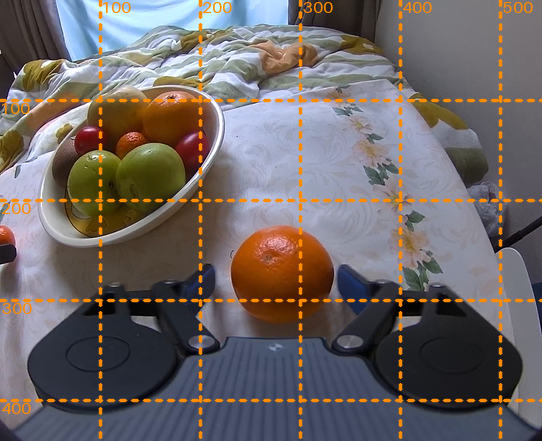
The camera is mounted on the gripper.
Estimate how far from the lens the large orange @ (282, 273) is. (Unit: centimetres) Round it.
12 centimetres
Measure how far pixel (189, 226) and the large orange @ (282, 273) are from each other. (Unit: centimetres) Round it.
9 centimetres
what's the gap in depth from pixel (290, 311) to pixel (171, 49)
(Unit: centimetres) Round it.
67 centimetres
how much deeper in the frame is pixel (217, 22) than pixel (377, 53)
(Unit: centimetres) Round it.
30 centimetres
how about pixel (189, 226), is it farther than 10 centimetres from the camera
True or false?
True
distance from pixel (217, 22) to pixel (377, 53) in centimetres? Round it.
87 centimetres
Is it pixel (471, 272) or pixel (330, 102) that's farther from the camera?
Pixel (330, 102)
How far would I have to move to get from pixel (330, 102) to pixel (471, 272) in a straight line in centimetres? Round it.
24 centimetres
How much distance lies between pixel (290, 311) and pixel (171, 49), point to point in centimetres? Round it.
104 centimetres
